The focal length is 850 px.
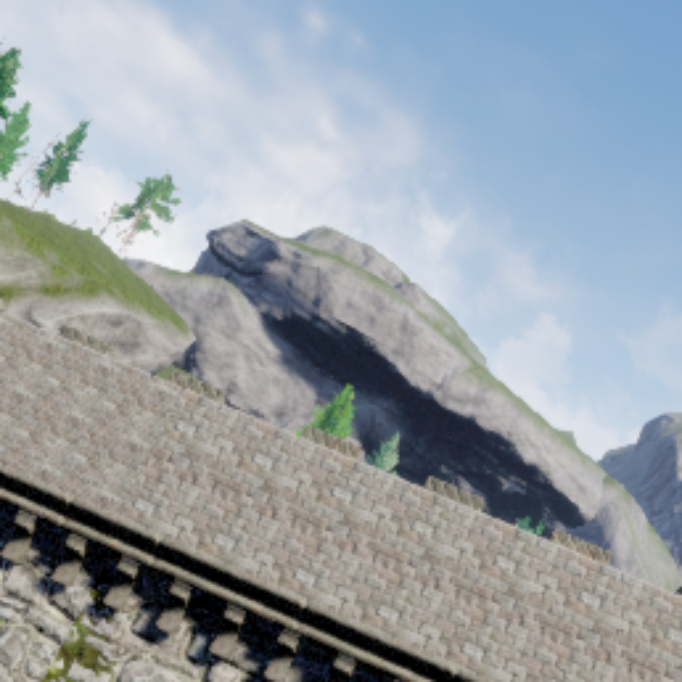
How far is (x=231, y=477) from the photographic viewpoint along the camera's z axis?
48.8ft

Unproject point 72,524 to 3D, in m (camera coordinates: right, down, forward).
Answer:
(-4.48, 3.16, 14.93)

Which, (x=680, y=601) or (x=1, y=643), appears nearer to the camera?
(x=680, y=601)

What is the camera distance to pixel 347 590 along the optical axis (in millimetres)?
14003

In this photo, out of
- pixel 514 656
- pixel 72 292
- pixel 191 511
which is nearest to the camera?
pixel 514 656

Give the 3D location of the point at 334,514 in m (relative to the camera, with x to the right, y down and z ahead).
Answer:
(-0.04, 2.98, 14.47)

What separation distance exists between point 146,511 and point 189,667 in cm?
268

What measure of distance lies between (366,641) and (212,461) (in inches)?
159

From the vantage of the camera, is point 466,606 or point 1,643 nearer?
point 466,606

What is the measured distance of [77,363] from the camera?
624 inches

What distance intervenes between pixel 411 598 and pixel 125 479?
532 centimetres

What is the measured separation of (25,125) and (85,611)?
59.6m

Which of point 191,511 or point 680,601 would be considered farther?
point 191,511

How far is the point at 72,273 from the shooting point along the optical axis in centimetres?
5938

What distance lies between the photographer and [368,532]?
14305 millimetres

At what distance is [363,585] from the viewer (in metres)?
14.0

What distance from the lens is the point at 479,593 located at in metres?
13.8

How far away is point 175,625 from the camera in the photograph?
14.4 m

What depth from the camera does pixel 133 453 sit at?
15171 mm

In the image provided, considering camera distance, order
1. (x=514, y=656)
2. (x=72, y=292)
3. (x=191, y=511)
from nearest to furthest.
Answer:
(x=514, y=656), (x=191, y=511), (x=72, y=292)

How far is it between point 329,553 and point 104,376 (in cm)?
519

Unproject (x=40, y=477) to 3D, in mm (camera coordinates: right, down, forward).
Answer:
(-5077, 2381, 15181)

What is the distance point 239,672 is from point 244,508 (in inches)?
106
